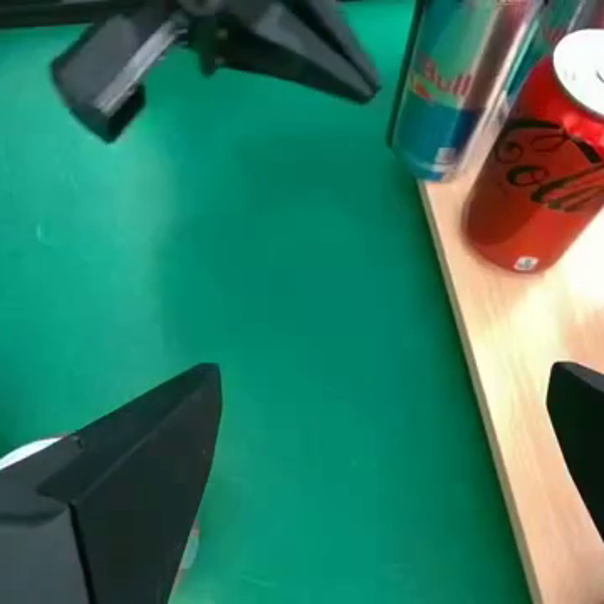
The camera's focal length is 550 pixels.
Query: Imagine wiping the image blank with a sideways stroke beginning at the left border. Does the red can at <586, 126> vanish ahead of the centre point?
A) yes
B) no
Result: B) no
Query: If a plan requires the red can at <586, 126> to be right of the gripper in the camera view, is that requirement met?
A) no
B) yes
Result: B) yes
